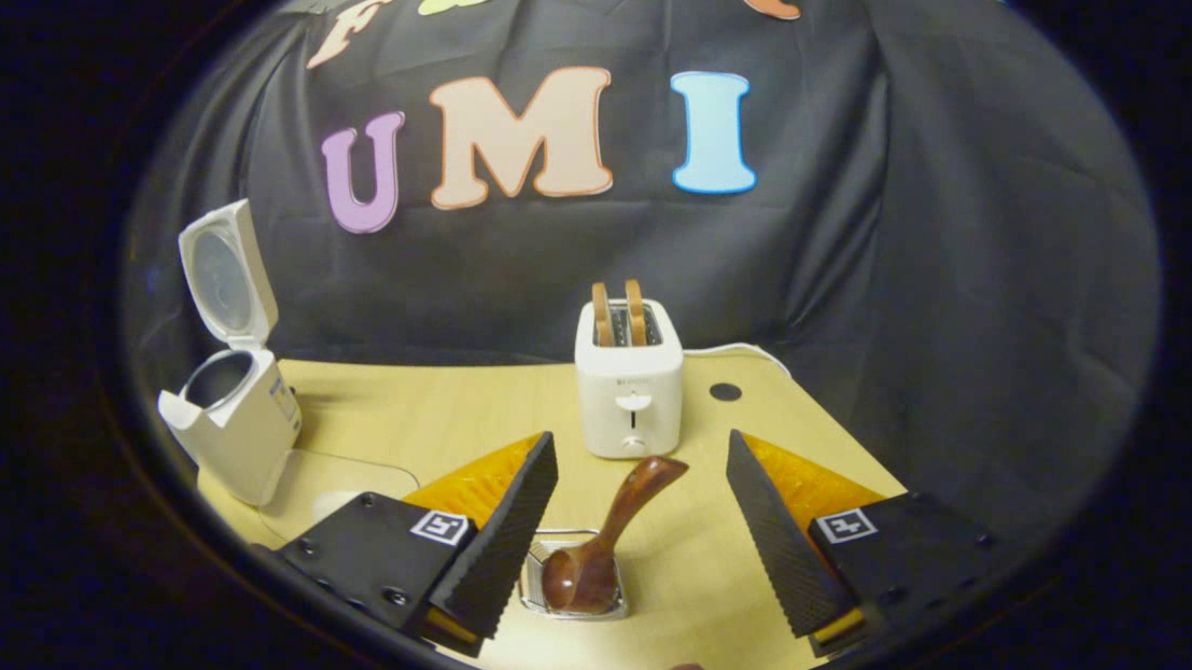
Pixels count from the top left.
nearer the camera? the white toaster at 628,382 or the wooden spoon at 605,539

The closer one is the wooden spoon.

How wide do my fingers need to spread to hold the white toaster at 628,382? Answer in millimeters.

I'd say 114 millimeters.

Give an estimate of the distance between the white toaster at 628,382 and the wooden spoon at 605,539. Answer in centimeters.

Just about 19.1 centimeters.

